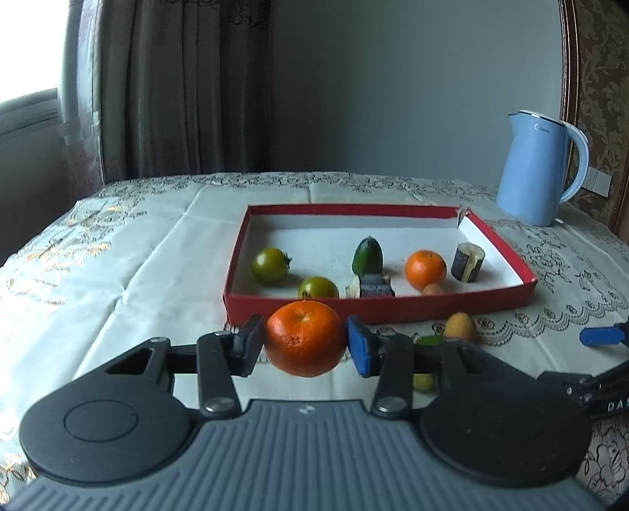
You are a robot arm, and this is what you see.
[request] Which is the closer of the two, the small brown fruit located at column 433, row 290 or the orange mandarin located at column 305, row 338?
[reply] The orange mandarin is in front.
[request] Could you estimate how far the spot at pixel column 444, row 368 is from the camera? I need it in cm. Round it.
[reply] 7 cm from the camera.
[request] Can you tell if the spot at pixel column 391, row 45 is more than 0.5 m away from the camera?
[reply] Yes
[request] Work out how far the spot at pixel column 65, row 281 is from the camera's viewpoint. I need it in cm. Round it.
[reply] Around 26 cm.
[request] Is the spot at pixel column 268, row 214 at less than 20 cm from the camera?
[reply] No
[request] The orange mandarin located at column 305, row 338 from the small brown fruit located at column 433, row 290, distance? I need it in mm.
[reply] Approximately 165 mm.
